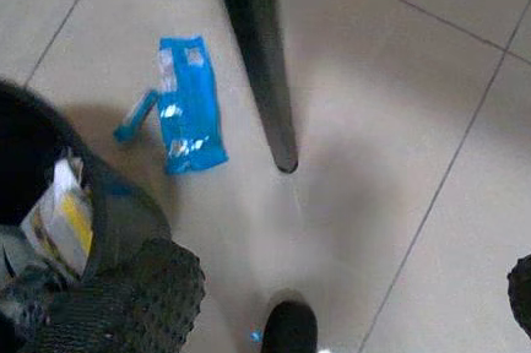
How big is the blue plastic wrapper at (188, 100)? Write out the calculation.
True span ≈ 17.7 cm
Opposite edges: (180, 38), (197, 169)
Apparent span = √((197 - 180)² + (169 - 38)²) = 132 px
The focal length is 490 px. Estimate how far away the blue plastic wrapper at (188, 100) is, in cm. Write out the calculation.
Distance from the camera = focal length · true span / apparent span = 490 · 17.7 / 132 = 65.7 cm
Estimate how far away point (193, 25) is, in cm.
65.0
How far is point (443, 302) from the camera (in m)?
0.618
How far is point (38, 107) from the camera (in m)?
0.402
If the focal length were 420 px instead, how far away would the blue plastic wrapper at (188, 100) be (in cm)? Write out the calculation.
Distance from the camera = focal length · true span / apparent span = 420 · 17.7 / 132 = 56.3 cm
